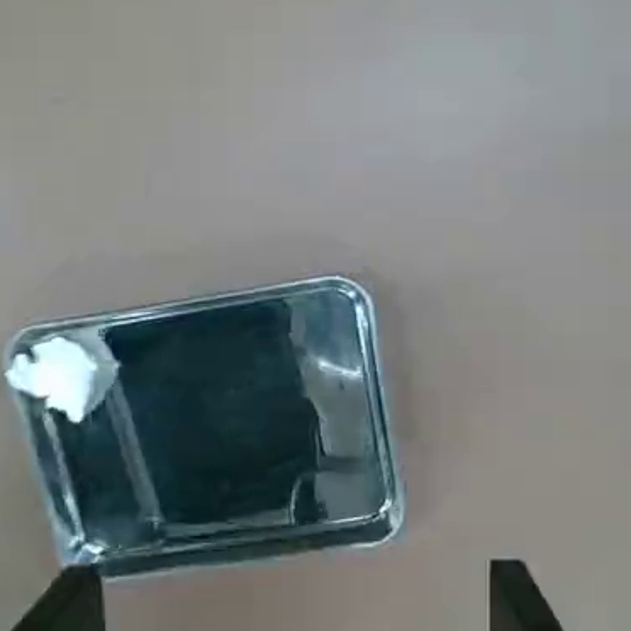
Looking at the gripper, you'd find the small white crumpled scrap off to the left in this shot.
The sideways direction that takes the gripper toward the tray at (x=207, y=426) is left.
